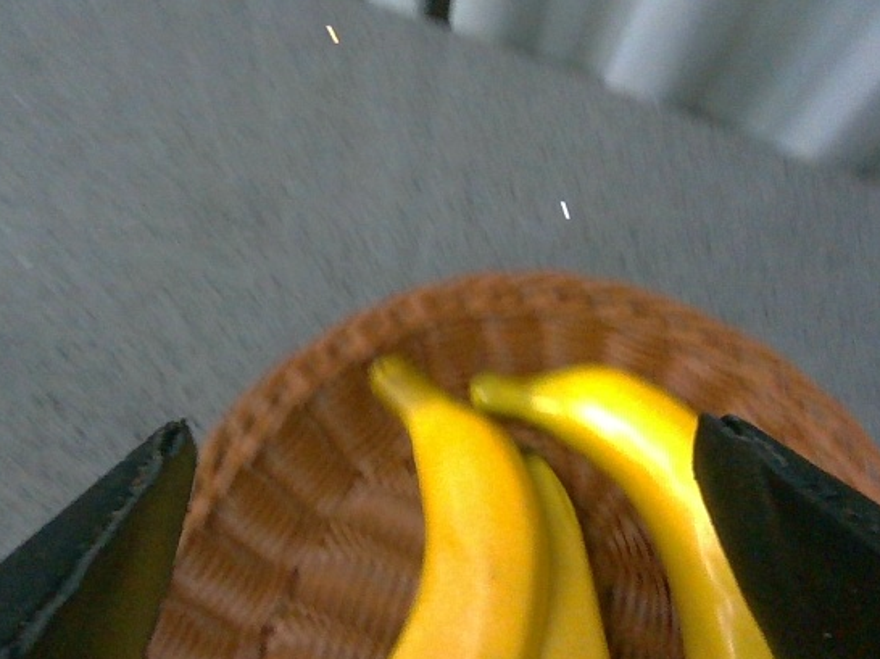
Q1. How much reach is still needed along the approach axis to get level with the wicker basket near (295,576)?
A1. Approx. 0.073 meters.

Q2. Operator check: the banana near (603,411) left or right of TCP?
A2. Right, as far as I can tell.

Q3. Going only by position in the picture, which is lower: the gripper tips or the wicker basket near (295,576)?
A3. In the picture, the wicker basket near (295,576) appears lower than the gripper tips.

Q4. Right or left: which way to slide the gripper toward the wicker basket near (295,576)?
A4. left

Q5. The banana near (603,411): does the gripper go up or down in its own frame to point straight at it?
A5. Move down.

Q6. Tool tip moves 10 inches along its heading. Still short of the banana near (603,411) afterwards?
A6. no

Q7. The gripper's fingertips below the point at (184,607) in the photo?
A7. No.

